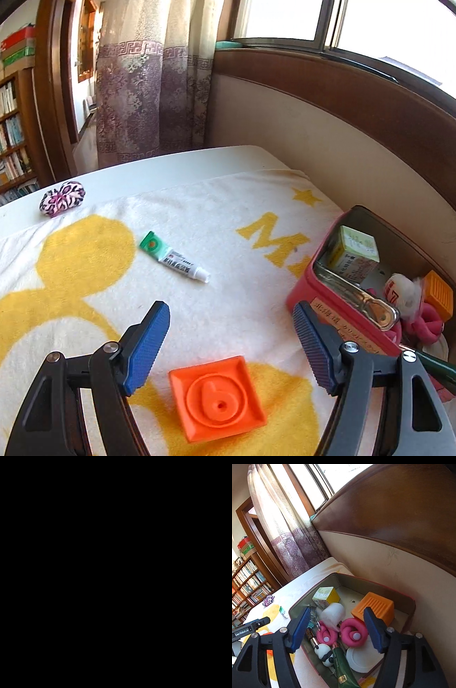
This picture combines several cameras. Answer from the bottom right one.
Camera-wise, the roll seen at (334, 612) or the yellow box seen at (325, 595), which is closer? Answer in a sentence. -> Of the two, the roll seen at (334, 612) and the yellow box seen at (325, 595), the one nearest the camera is the roll.
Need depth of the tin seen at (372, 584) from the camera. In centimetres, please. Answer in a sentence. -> The range from the camera to the tin seen at (372, 584) is 21.5 cm.
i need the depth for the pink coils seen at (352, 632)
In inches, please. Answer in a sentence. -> The pink coils seen at (352, 632) appears at a camera distance of 6.1 in.
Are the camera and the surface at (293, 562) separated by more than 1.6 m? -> no
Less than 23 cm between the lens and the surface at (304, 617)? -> yes
